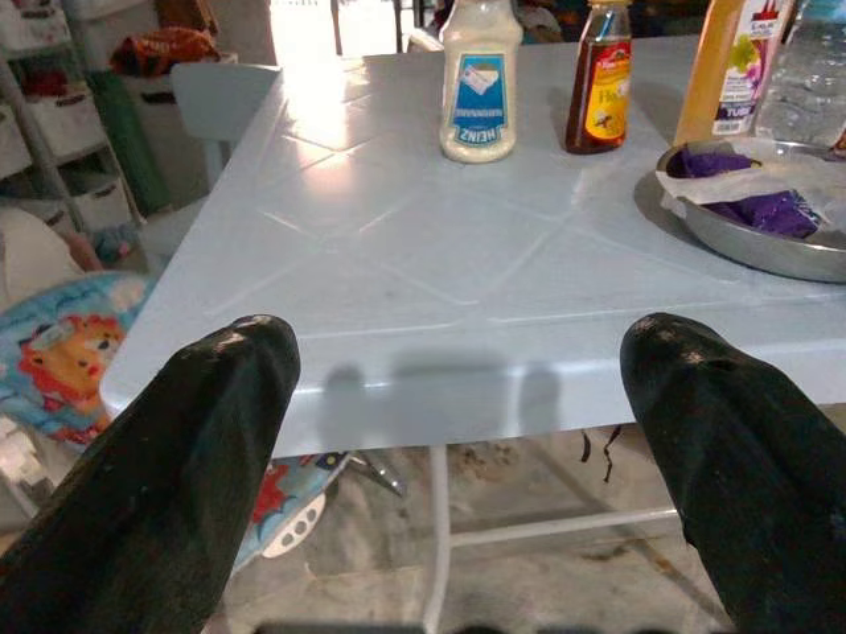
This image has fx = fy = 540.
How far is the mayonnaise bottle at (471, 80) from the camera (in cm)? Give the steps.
Real size ~ 5.3 cm
Edges: (445, 80), (515, 81)
Size in the image = sqrt((515 - 445)**2 + (81 - 80)**2) = 70 px
Distance from the camera = focal length * real size / size in the image = 540 * 5.3 / 70 = 40.9 cm
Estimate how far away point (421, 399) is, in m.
0.236
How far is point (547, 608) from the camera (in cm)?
83.3
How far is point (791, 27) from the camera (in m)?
0.413
